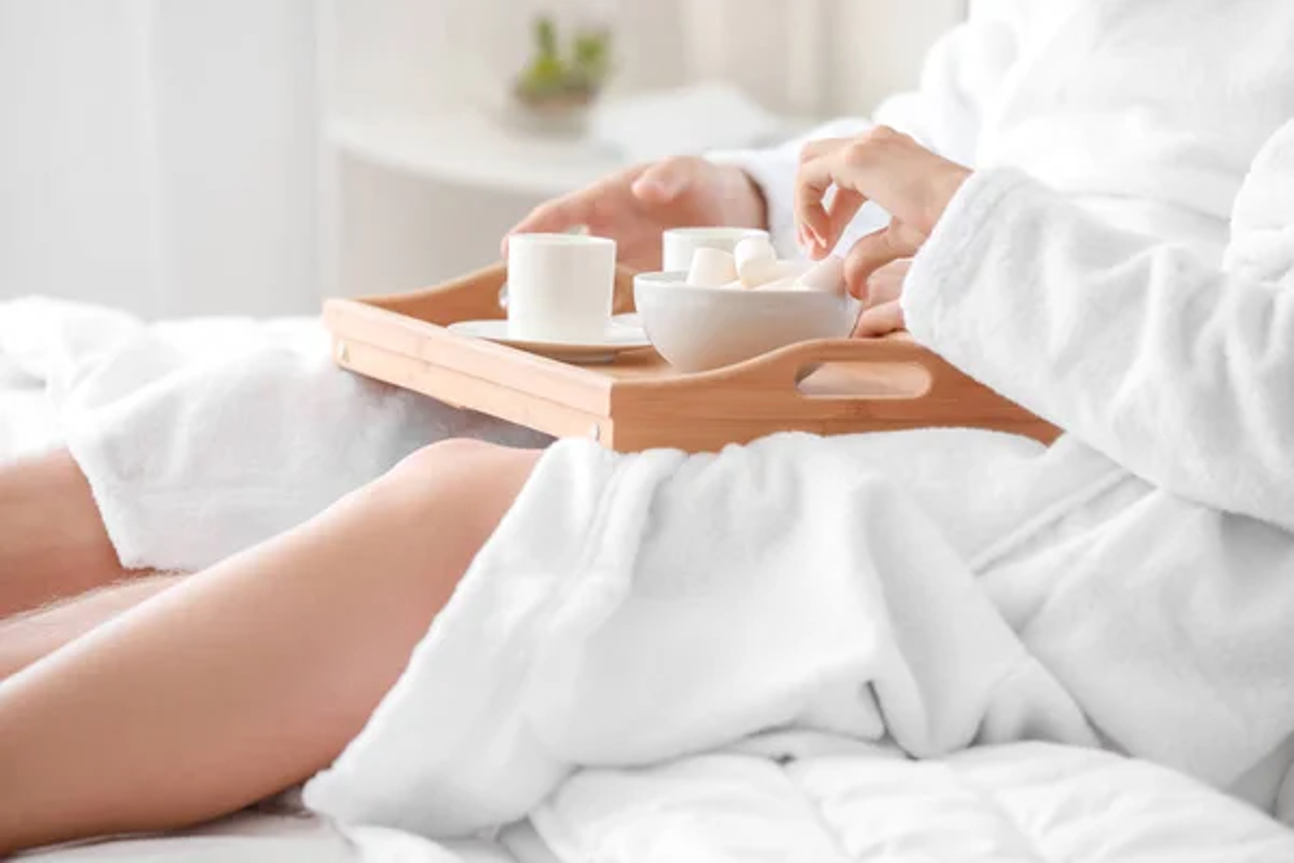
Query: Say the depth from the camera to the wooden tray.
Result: approximately 1.56 m
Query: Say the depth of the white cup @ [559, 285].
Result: approximately 1.83 m
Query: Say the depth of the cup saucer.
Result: approximately 1.79 m
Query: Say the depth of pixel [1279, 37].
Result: approximately 1.80 m
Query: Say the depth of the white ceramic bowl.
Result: approximately 1.70 m
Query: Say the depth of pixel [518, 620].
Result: approximately 1.46 m
